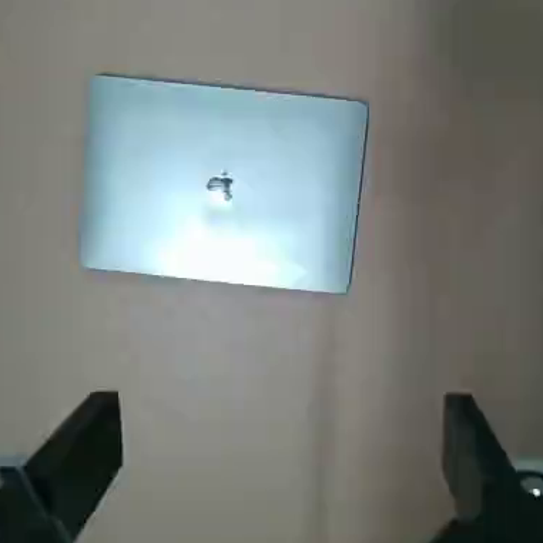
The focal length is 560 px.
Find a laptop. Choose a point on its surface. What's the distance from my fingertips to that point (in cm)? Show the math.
Where the fingertips would meet: pixel (285, 402), depth ≈ 15.6 cm
Laptop: pixel (215, 183), depth ≈ 61.3 cm
Forward = object depth - fingertip depth = 61.3 - 15.6 = 45.7 cm
Right of the fingertips ≈ -10.1 cm
Down from the fingertips ≈ -9.5 cm
Distance = sqrt(forward^2 + right^2 + down^2) = sqrt(45.7^2 + (-10.1)^2 + (-9.5)^2) = 47.8 cm
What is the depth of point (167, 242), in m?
0.619
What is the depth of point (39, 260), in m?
0.625
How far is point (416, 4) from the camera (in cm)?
59.5
